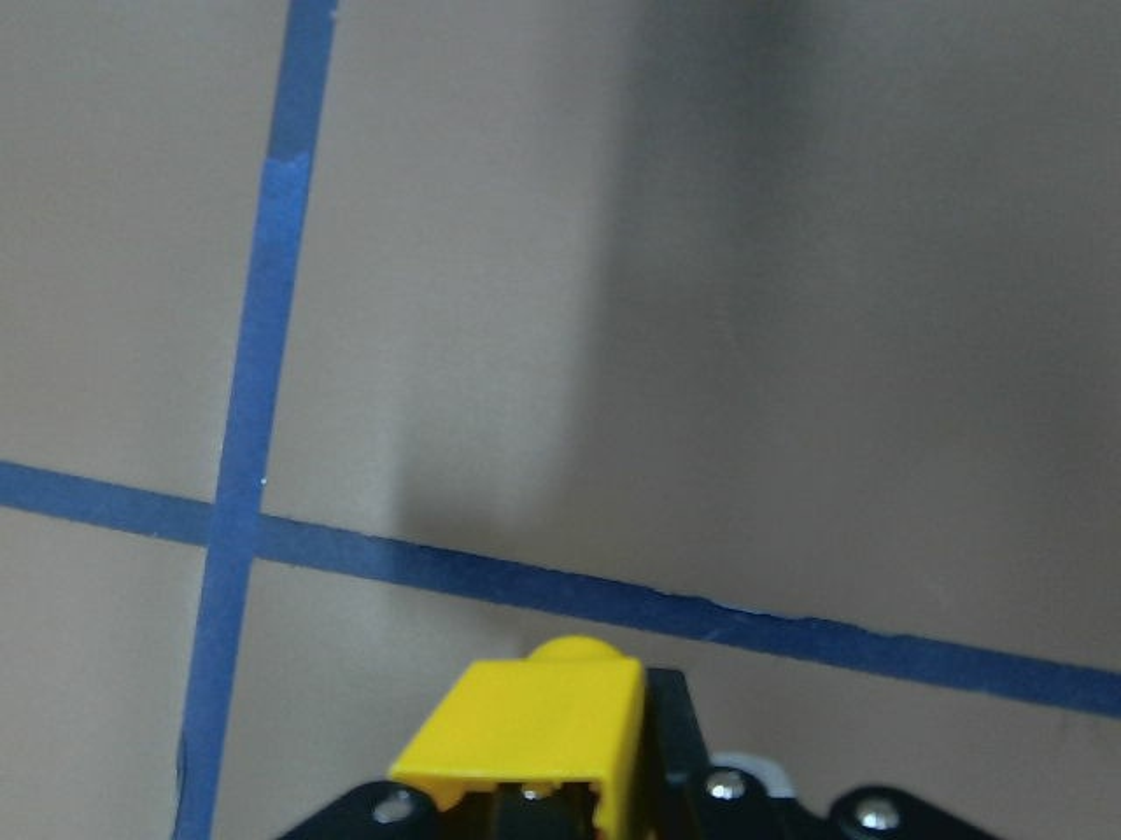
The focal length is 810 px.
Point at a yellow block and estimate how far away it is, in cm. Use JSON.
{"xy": [547, 718], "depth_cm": 12.7}
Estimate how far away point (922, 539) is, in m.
0.177
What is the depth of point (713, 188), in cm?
17.1
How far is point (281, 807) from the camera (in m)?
0.187
